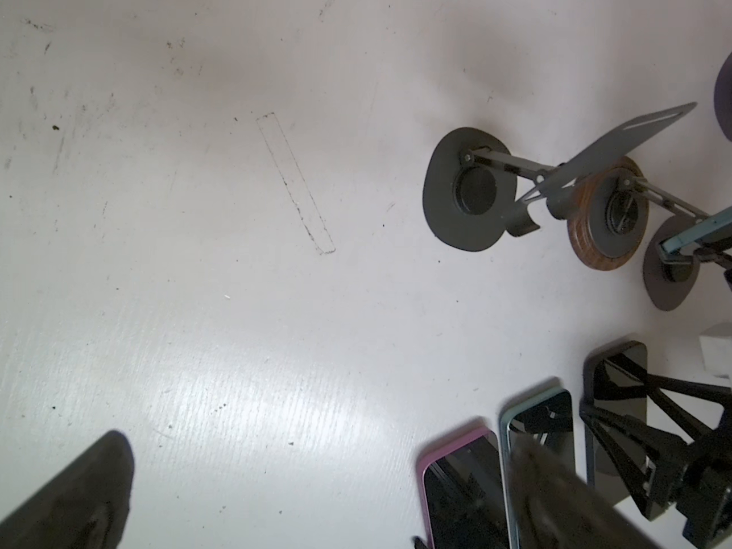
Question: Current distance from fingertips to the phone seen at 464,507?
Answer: 27.2 centimeters

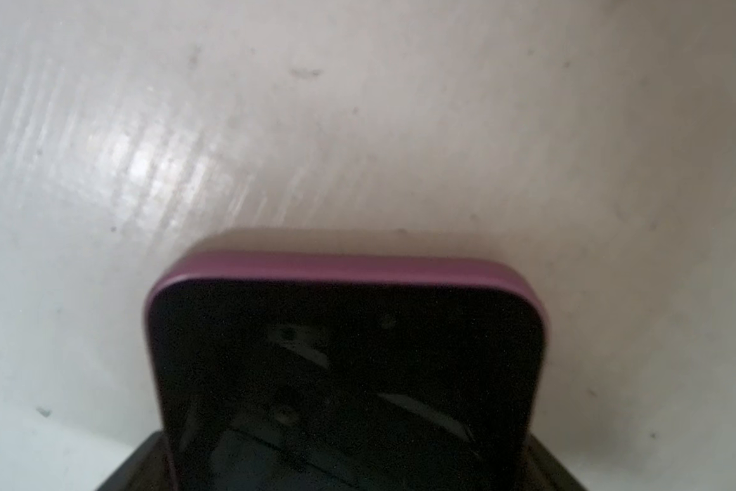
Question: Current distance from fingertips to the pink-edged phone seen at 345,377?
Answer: 3.1 centimeters

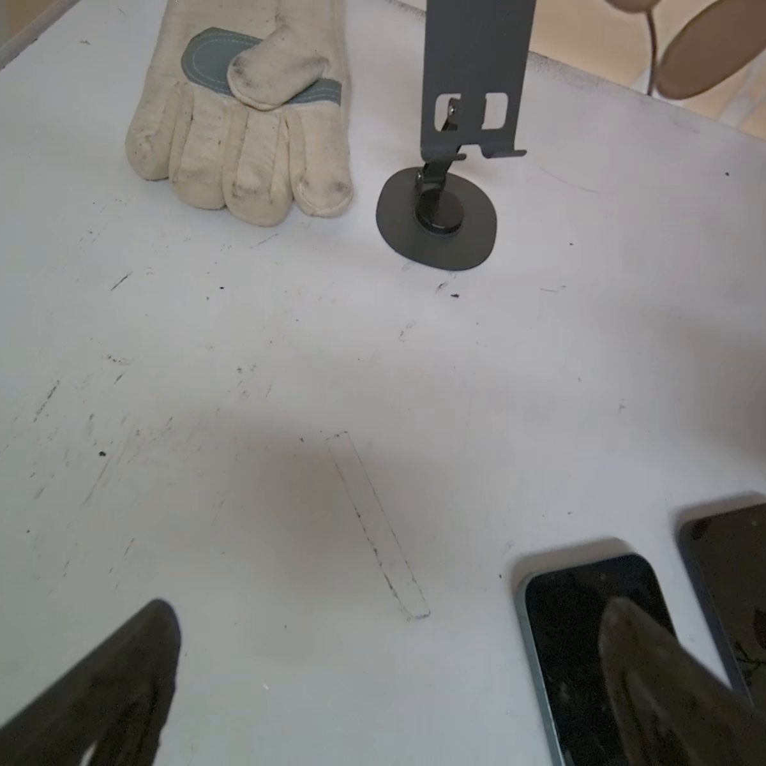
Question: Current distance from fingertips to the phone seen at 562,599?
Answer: 13.8 centimeters

